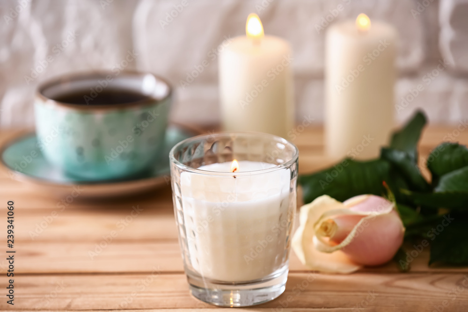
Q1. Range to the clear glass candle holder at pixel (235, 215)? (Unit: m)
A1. Depth: 0.454 metres.

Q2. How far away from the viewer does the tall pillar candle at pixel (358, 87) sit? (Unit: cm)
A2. Its depth is about 63.8 centimetres.

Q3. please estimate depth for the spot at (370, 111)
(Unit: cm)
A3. Somewhere near 64.3 centimetres.

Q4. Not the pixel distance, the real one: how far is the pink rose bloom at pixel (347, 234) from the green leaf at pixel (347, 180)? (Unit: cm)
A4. My estimate is 6.2 centimetres.

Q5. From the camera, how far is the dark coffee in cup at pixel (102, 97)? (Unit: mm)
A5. Depth: 627 millimetres.

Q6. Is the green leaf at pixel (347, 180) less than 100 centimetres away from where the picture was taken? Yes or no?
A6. Yes.

